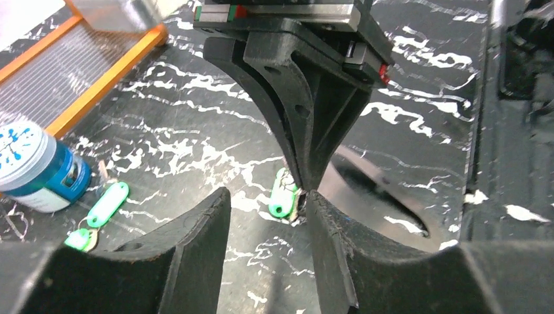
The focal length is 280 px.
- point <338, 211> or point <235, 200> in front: point <338, 211>
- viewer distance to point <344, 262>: 69 millimetres
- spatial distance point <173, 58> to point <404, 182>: 340 millimetres
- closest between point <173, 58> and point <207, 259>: point <207, 259>
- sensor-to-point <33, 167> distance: 238 millimetres
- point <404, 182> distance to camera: 260 millimetres
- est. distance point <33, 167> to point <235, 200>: 177 millimetres
